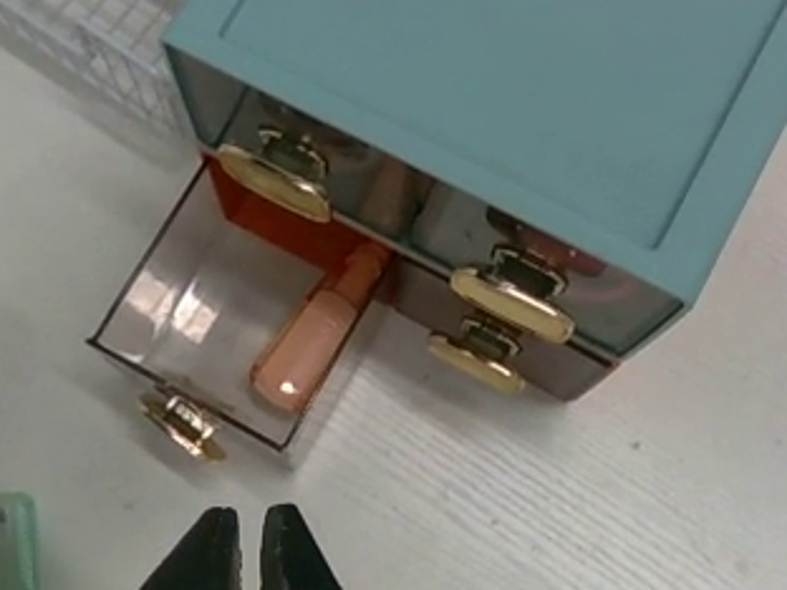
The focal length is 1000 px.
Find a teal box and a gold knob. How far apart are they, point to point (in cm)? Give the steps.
Teal box: at (566, 1), depth ≈ 27.4 cm
Gold knob: at (185, 419), depth ≈ 37.2 cm
Gap across the image ≈ 16.4 cm
Depth gap = 37.2 - 27.4 = 9.8 cm
Total distance = √(gap across the image² + depth gap²) = √(16.4² + 9.8²) = 19.1 cm
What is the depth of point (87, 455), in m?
0.407
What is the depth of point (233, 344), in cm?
41.2
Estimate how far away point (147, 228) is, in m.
0.424
